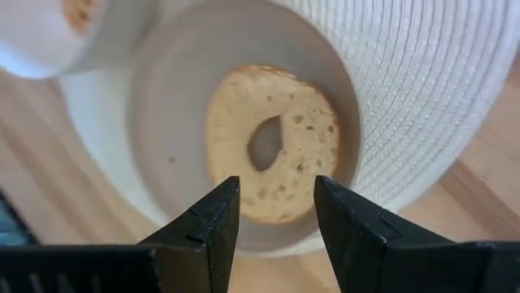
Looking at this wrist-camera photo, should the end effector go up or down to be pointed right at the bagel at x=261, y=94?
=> up
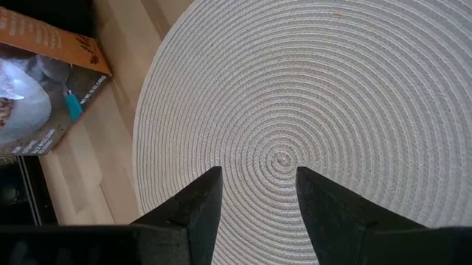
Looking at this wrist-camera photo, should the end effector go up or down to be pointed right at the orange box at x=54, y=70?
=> up
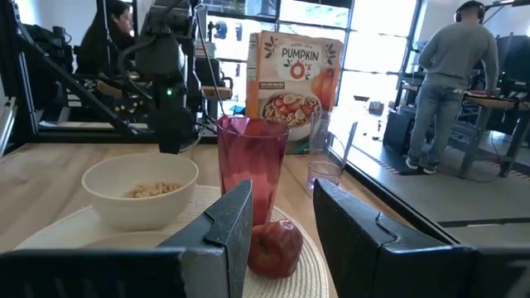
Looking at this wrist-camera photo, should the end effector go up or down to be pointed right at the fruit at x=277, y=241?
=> down
